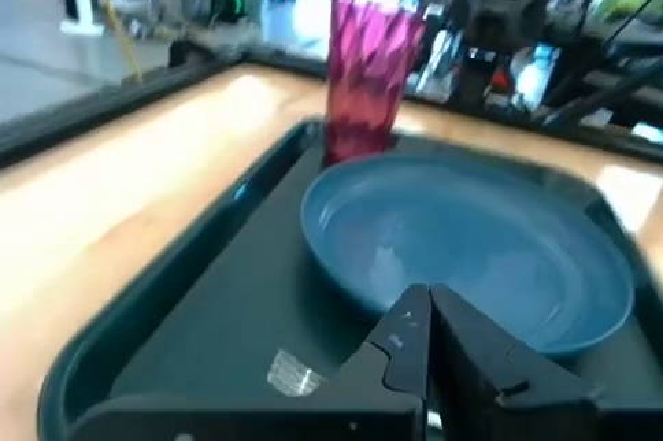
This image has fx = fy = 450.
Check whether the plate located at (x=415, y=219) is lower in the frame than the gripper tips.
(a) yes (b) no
b
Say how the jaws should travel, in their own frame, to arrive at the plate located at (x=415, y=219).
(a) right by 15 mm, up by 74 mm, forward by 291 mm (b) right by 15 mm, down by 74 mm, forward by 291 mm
b
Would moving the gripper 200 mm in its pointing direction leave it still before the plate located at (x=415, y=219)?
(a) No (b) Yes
b
